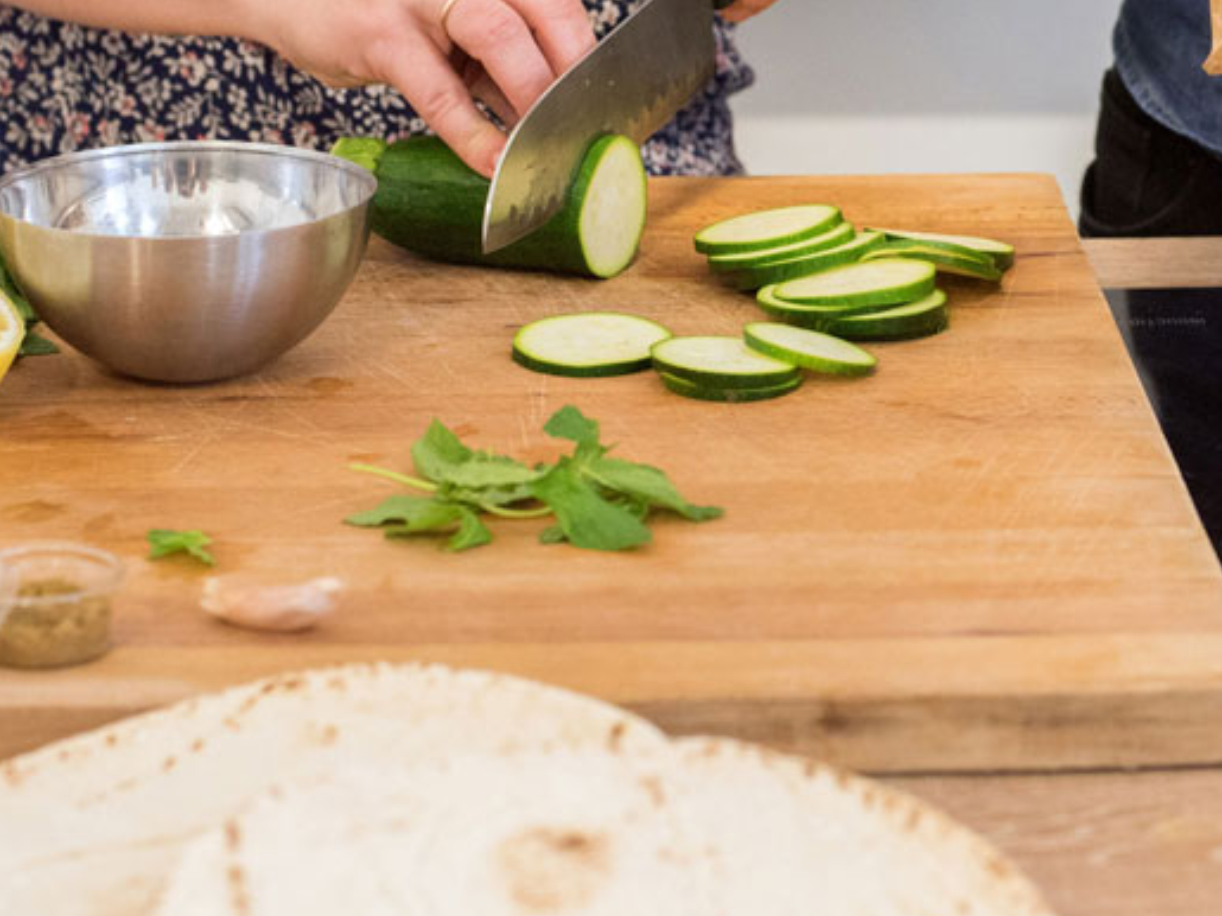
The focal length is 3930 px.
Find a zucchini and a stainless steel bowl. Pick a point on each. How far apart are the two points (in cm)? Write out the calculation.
Zucchini: at (459, 207), depth ≈ 162.8 cm
Stainless steel bowl: at (183, 252), depth ≈ 148.0 cm
Offset in the image plane ≈ 8.7 cm
Depth offset = 162.8 - 148.0 = 14.8 cm
Total distance = √(offset in the image plane² + depth offset²) = √(8.7² + 14.8²) = 17.2 cm
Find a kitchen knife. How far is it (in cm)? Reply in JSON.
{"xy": [615, 86], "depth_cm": 167.0}
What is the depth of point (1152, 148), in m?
1.905
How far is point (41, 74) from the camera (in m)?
1.893
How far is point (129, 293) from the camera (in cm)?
148.5
